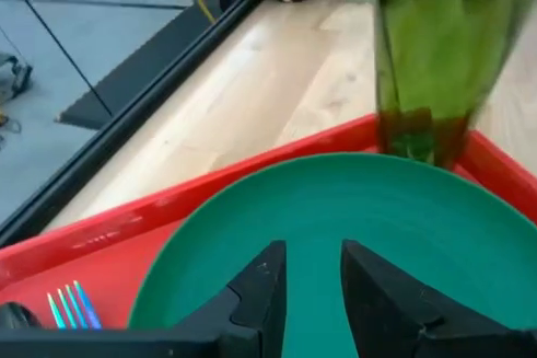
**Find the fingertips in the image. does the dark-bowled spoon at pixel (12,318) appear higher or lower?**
lower

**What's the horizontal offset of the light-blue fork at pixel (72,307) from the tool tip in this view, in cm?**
left 16.1 centimetres

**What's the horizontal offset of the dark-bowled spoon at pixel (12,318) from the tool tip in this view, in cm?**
left 18.6 centimetres

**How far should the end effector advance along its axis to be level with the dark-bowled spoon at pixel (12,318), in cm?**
9.2 centimetres

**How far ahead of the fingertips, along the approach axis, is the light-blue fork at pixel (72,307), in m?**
0.116 metres

